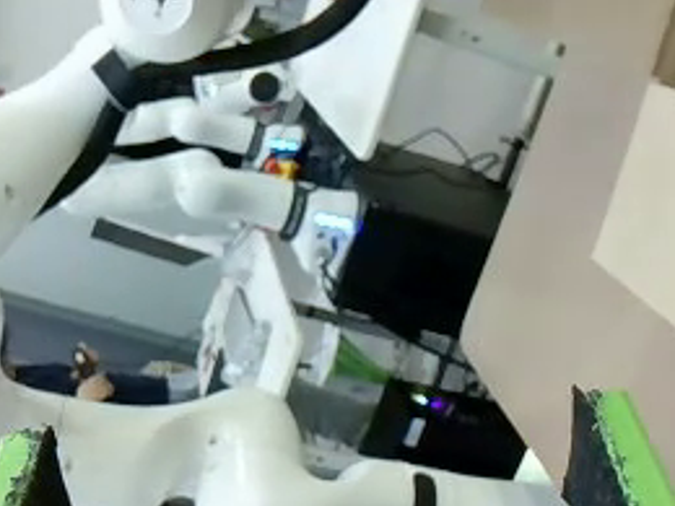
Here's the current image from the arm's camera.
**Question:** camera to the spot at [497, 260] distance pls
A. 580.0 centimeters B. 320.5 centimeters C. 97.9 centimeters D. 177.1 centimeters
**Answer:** C. 97.9 centimeters

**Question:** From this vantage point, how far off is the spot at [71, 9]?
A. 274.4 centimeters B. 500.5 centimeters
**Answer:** B. 500.5 centimeters

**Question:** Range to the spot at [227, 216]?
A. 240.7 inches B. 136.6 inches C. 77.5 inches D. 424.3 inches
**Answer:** C. 77.5 inches

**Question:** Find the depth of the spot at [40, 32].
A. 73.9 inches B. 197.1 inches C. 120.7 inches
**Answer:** B. 197.1 inches

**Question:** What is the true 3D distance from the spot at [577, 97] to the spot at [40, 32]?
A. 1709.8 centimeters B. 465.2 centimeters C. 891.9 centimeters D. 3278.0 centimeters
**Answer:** B. 465.2 centimeters

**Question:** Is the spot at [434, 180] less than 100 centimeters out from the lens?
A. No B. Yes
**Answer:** A. No

